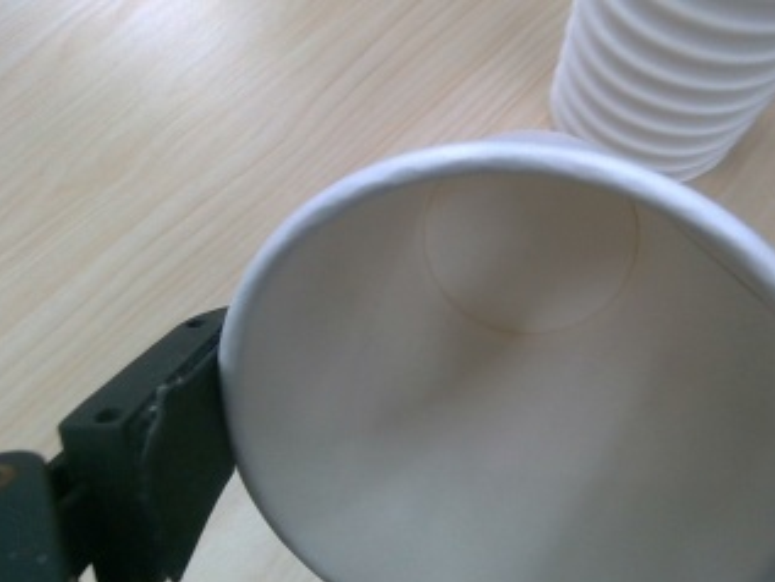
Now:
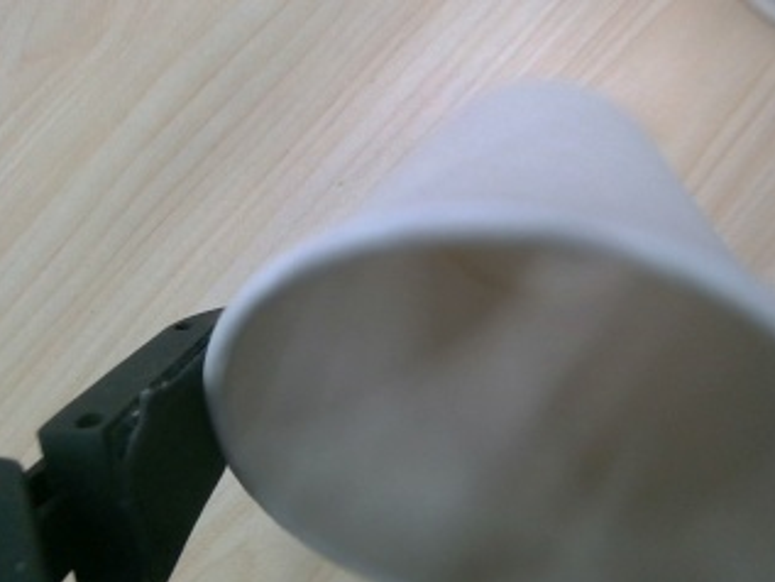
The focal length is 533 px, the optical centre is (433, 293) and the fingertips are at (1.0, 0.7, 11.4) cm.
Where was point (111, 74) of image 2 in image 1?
[126, 199]
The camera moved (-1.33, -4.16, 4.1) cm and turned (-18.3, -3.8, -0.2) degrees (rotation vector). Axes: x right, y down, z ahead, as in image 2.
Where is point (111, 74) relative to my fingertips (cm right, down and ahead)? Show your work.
In image 1: (126, 199)
Lens distortion: small
Corrected for the turn = (126, 199) rotated by (18.3, 3.8, 0.2) degrees = (140, 12)
Shift in y = 12 - 74 = -62 px
Pixels from centre = 12 - 293 = -281 px
Depth = (focal length * move down - pixels from centre * move ahead) / shift = (533 * (-4.16) - (-281) * 4.1) / (-62) = (-2217.28 - (-1152.1)) / (-62) = -1065.18 / (-62) = 17.2 cm
Right of the camera ~ -10.5 cm
Down from the camera ~ -7.2 cm
Offset = (right, down, depth) - fingertips = (-10.5, -7.2, 17.2) - (1.0, 0.7, 11.4) = (-11.5, -7.9, 5.8) cm
Between the fingers? no
